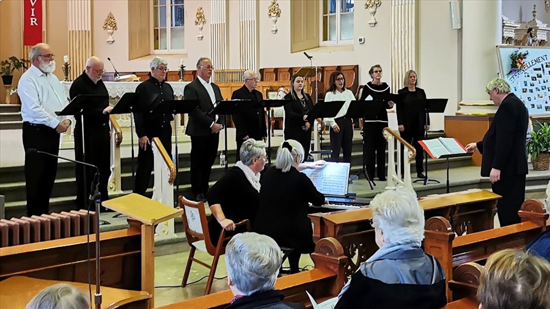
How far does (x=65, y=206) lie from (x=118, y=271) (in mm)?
3040

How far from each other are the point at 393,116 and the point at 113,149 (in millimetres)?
5895

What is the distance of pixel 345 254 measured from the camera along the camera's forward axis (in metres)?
3.95

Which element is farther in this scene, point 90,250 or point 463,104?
point 463,104

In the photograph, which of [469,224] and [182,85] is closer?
[469,224]

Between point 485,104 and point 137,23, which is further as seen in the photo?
point 137,23

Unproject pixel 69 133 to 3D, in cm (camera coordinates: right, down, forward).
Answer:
(-285, -29, 904)

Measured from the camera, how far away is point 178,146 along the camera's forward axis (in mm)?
9203

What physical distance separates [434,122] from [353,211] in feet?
23.9

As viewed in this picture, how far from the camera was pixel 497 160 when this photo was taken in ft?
17.9

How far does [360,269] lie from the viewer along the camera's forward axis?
2512 millimetres

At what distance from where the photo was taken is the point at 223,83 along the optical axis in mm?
12820

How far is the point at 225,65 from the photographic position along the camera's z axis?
14148mm

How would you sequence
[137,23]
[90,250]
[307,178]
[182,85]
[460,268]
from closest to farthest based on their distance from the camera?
[460,268] → [90,250] → [307,178] → [182,85] → [137,23]

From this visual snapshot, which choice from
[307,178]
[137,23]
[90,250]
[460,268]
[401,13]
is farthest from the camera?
[137,23]

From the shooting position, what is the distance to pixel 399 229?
8.64ft

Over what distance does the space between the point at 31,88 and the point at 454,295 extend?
4080 millimetres

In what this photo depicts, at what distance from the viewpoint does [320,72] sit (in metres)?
12.8

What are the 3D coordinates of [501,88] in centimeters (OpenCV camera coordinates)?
(188, -54, 541)

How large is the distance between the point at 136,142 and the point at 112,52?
6.53 m

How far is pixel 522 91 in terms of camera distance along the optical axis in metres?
10.4

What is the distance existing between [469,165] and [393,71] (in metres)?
2.32

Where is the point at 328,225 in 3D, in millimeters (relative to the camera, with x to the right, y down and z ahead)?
(327, 436, 3998)
